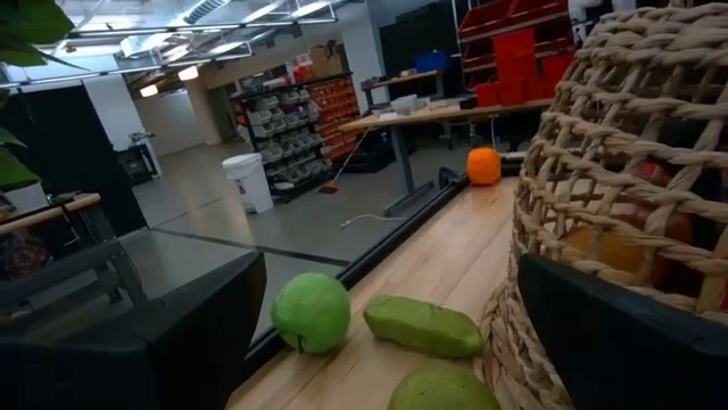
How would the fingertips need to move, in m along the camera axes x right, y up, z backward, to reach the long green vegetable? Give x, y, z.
(0.041, -0.087, -0.222)
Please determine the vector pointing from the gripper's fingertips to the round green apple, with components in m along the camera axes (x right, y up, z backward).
(-0.063, -0.081, -0.245)
